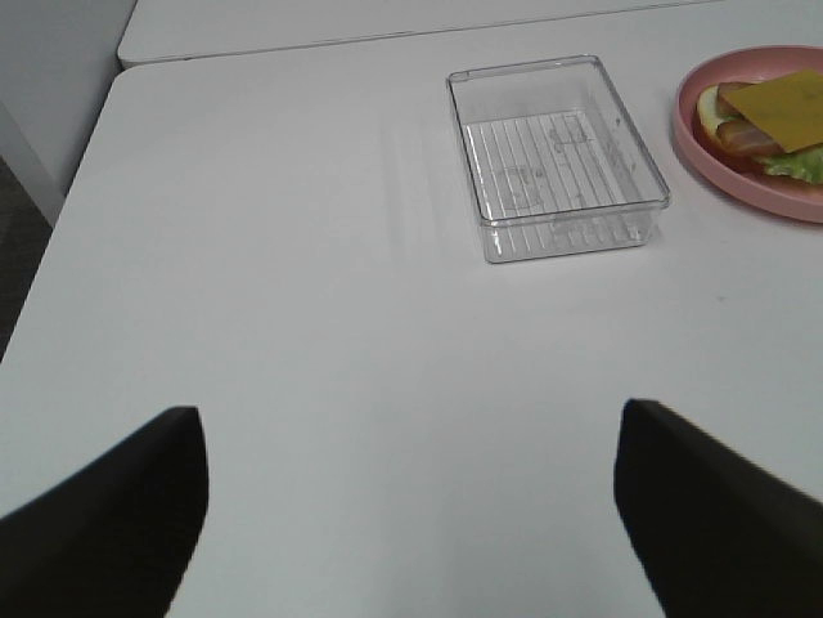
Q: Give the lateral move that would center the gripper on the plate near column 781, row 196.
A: Looks like 11 inches to the right.
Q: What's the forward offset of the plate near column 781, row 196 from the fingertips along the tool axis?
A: 14 inches along the approach axis.
